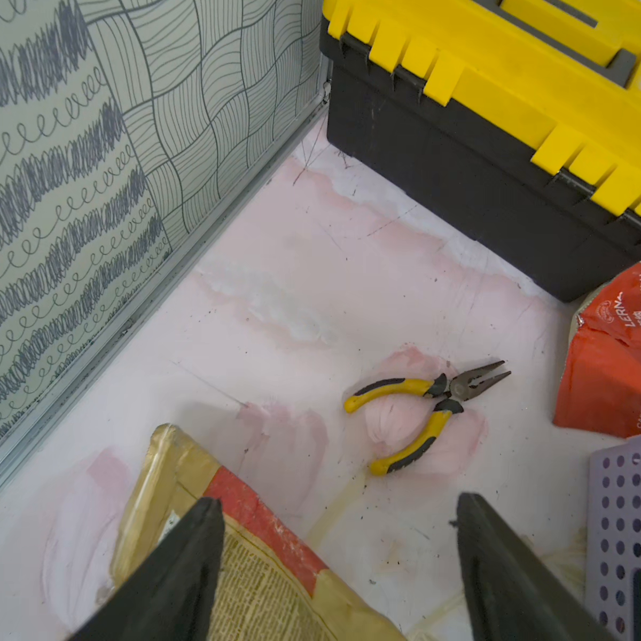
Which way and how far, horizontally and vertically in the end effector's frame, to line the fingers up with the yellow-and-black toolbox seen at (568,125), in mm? right 167 millimeters and up 83 millimeters
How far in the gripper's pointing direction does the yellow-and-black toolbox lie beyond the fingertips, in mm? 227 millimeters
